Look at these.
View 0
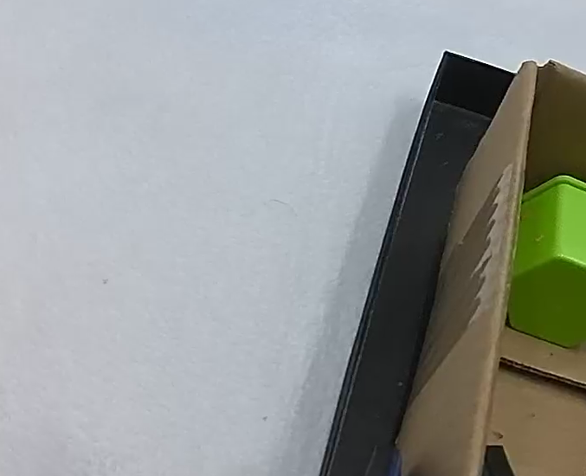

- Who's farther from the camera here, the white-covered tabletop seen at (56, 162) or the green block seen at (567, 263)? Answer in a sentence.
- The white-covered tabletop sits farther back.
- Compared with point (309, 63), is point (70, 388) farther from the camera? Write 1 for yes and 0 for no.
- 0
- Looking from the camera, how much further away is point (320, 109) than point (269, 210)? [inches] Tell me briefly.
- 2in, approximately.
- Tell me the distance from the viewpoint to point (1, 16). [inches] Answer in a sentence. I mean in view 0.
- That's 15in.
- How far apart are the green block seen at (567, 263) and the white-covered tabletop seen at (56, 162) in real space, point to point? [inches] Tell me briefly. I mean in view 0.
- Roughly 9in in a straight line.
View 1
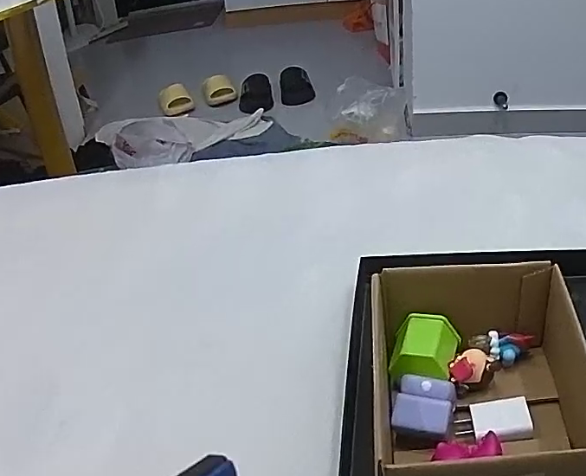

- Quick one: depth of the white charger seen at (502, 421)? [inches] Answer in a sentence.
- The white charger seen at (502, 421) sits about 19in away.
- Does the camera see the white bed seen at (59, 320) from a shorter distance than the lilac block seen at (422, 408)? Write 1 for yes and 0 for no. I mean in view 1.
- 0
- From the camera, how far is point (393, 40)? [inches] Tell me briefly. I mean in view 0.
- Depth: 16in.
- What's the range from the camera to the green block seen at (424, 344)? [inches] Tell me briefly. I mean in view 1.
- Around 20in.
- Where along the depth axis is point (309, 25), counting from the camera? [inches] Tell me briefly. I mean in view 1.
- About 113in.
